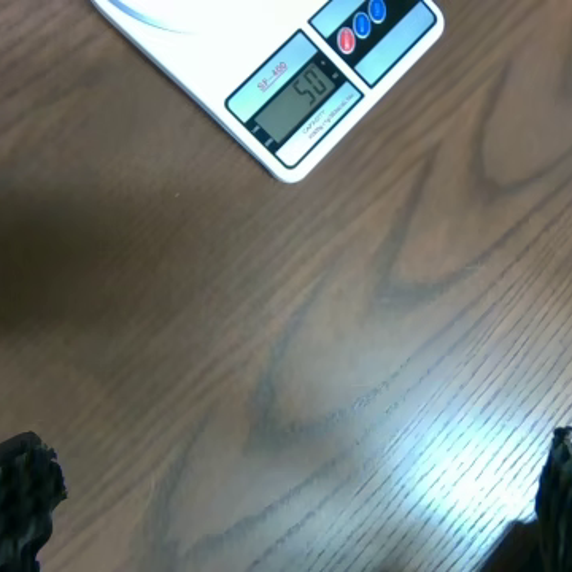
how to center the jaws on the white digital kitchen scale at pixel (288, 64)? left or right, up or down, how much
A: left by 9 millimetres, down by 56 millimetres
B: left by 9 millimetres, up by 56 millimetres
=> B
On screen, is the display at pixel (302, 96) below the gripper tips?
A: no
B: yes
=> A
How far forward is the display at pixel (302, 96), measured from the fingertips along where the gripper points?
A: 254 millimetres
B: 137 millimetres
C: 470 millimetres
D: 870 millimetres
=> A
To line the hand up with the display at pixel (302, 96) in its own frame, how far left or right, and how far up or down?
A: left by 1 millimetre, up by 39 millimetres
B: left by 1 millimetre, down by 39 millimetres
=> A
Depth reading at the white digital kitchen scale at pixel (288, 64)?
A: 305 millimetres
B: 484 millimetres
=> A
